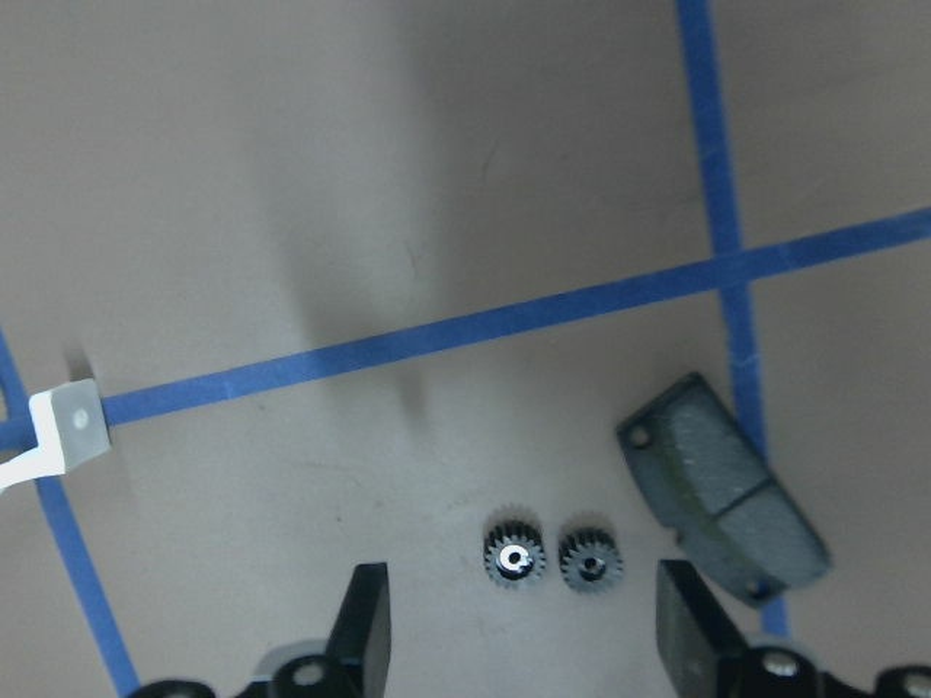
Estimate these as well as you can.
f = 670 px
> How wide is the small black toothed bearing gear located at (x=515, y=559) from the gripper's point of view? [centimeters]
2.1 cm.
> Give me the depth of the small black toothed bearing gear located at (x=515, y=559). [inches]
9.4 in.
